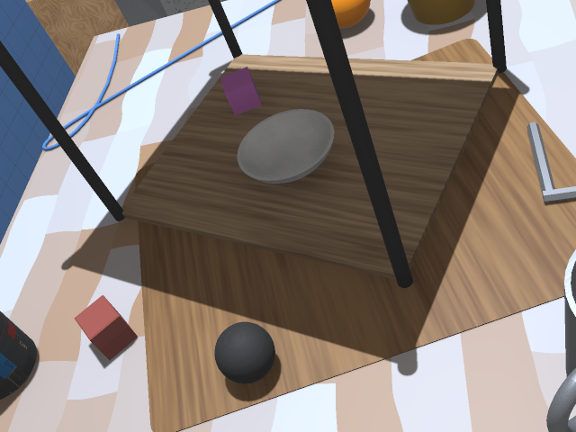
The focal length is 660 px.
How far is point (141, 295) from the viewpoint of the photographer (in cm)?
56.4

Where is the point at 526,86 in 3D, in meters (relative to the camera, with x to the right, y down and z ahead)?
(0.209, -0.113, 0.587)

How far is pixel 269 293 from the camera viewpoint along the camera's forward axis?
52.1 centimetres

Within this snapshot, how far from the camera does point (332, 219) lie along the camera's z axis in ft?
1.787

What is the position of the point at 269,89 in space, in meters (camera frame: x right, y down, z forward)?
(-0.019, -0.132, 0.691)

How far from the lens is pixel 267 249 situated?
55.2 centimetres

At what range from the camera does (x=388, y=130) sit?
0.594 meters

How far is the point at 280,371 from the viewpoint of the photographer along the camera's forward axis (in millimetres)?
472

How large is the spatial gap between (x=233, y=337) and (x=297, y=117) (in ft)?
0.806

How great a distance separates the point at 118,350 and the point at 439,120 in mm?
334

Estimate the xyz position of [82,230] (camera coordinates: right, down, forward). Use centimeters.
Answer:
(-20.3, 1.5, 64.5)

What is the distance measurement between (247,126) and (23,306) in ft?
0.897

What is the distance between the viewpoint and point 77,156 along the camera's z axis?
22.65 inches

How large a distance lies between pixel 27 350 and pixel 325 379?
0.827ft

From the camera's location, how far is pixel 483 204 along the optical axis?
1.691 ft

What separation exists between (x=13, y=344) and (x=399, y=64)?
43.3cm

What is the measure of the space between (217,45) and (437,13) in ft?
0.874

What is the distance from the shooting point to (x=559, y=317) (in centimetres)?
43.8
